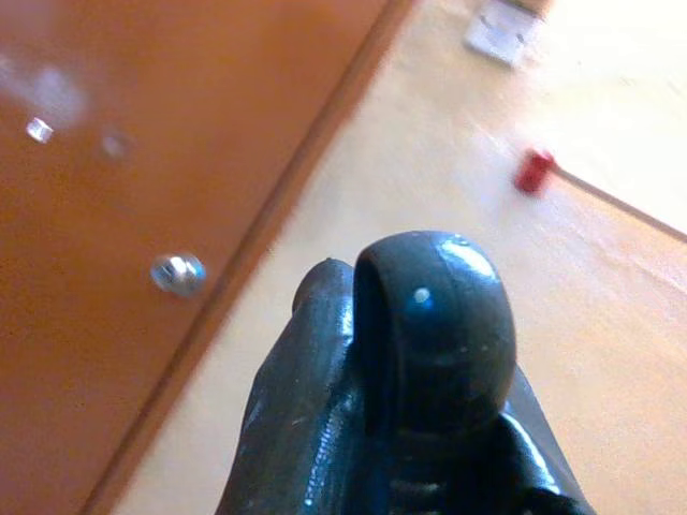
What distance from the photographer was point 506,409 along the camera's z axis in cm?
6.3

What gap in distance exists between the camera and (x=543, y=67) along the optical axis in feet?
1.91

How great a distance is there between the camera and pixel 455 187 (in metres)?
0.57

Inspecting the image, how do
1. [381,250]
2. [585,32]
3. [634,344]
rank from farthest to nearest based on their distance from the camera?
[585,32], [634,344], [381,250]

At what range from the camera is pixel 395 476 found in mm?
60

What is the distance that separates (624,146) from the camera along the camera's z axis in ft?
1.82

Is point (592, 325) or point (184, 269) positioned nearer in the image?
point (592, 325)

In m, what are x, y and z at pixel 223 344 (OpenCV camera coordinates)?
(-0.181, 0.137, 0.648)

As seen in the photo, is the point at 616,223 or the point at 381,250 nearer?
the point at 381,250

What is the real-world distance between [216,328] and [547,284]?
44.7 cm

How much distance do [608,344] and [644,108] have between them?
307 mm

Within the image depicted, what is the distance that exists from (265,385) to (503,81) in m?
0.62

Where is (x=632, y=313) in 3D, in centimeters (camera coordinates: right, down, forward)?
(34.2, 7.2, 52.0)

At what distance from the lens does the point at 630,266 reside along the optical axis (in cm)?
52.9

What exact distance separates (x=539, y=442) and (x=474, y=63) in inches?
24.35

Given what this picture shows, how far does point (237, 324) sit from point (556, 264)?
1.438 ft

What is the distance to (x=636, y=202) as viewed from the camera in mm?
541

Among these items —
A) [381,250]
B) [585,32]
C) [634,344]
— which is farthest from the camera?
[585,32]

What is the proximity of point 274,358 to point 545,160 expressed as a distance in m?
0.57

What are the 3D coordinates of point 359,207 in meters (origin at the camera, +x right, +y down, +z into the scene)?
(0.018, -0.061, 0.582)

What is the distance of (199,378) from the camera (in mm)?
667

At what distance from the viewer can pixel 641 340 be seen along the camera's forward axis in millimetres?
514

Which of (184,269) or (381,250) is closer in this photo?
(381,250)
